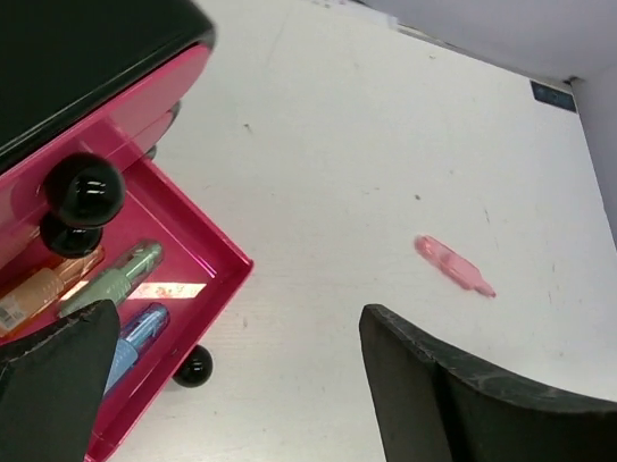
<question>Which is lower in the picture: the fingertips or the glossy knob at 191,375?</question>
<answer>In the picture, the glossy knob at 191,375 appears lower than the fingertips.</answer>
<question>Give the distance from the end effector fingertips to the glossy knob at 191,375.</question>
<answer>About 6.5 inches.</answer>
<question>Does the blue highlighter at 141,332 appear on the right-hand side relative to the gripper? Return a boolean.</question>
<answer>False</answer>
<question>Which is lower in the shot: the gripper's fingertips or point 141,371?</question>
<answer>Point 141,371 is lower in the shot.</answer>
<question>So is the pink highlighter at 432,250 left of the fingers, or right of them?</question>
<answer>The answer is right.</answer>
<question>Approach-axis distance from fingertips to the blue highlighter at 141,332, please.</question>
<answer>Looks like 2.8 inches.</answer>
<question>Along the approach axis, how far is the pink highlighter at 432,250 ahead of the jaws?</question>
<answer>Estimated 8.9 inches.</answer>
